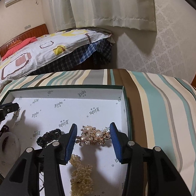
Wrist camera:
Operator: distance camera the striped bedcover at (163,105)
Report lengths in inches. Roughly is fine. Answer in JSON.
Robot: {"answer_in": 6}
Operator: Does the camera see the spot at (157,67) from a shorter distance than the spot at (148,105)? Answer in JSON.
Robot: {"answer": false}
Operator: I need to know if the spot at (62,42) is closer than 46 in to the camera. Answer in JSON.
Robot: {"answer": true}
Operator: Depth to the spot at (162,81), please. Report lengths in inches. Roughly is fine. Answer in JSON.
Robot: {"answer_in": 9}
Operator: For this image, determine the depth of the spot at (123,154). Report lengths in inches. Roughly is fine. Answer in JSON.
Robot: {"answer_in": 2}
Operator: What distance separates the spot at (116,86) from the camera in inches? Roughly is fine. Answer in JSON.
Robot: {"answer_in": 6}
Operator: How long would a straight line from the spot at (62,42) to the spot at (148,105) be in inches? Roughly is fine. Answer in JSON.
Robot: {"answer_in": 26}
